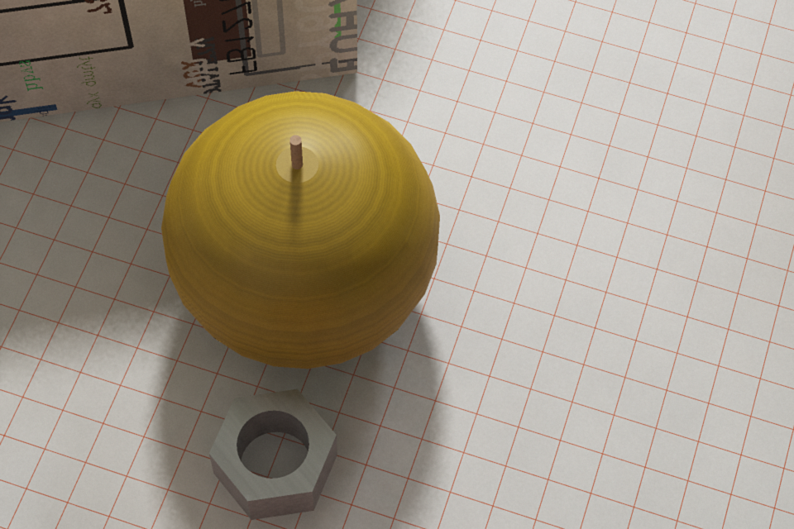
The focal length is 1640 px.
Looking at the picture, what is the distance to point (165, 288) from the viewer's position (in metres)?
0.411

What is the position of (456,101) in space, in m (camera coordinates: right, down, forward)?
(0.016, -0.044, 0.438)

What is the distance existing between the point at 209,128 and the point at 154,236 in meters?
0.052

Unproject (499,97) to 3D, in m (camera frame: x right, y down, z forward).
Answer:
(0.028, -0.045, 0.439)

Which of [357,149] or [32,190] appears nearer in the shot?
[357,149]

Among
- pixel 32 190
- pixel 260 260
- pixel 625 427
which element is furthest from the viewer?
pixel 32 190

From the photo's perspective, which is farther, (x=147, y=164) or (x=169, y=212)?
(x=147, y=164)

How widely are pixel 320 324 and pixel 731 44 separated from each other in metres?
0.158

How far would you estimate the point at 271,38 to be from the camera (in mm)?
420

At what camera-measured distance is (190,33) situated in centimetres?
41.2

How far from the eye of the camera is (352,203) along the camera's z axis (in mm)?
357

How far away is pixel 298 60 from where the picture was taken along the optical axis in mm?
431

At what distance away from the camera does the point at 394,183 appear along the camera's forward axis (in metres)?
0.364

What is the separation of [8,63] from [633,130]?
0.163 meters

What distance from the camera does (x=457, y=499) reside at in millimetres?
387

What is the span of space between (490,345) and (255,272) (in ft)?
0.248

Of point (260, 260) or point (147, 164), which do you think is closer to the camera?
point (260, 260)

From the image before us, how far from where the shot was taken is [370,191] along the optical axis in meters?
0.360

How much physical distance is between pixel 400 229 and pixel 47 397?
3.95 inches

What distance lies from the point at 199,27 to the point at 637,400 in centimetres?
14.3

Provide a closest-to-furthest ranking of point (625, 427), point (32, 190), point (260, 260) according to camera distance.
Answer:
point (260, 260)
point (625, 427)
point (32, 190)

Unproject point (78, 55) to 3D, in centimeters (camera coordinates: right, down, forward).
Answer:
(-8.0, -5.3, 41.2)

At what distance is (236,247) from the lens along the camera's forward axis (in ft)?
1.168
